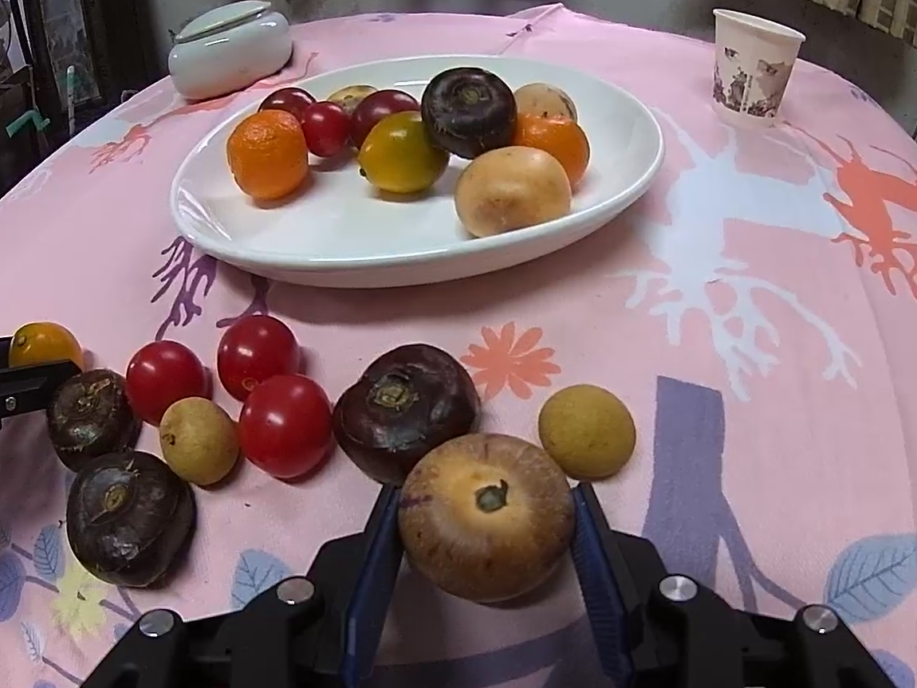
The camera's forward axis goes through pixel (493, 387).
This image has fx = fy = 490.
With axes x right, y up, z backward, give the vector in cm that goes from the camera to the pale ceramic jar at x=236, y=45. [-24.1, 31.4, -34.6]
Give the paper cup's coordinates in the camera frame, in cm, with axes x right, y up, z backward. [18.2, 22.2, -24.5]
